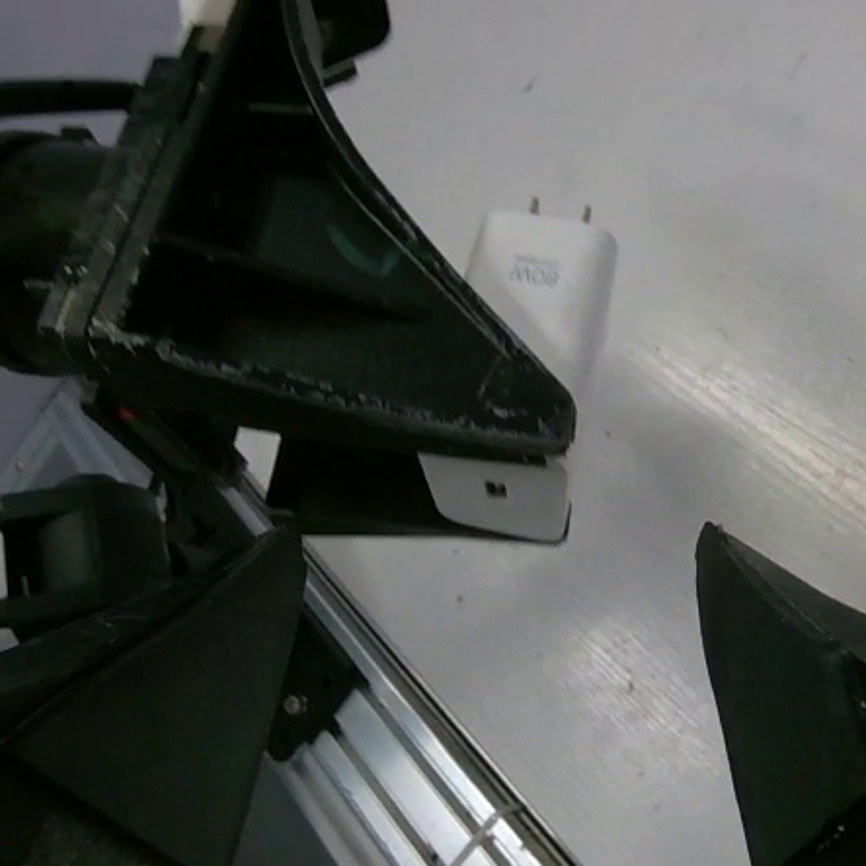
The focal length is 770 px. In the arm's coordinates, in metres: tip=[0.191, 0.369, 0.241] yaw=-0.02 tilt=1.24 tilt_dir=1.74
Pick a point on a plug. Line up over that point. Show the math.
Plug: pixel (543, 270)
Spot straight below the gripper: (757, 635)
Error right in the image ≈ 0.011 m (measured parallel to the ground, though from here the point appears left of the landing spot)
Error up in the image ≈ 0.057 m
Image right, in the arm's axes = (cos(yaw), sin(yaw)) = (cos(-0.02), sin(-0.02)) = (1.000, -0.020)
Image up, in the arm's axes = (-sin(yaw), cos(yaw)) = (0.020, 1.000)
Move = error right × image right + error up × image up = 0.011 × (1.000, -0.020) + 0.057 × (0.020, 1.000) = (0.012, 0.057) m
Goal = tip + move = (0.191, 0.369) + (0.012, 0.057) = (0.203, 0.426) m
Length of the move = √(0.012² + 0.057²) = 0.058 m
Lined up before moving (within 0.02 m)? 0.058 ≥ 0.02, so no
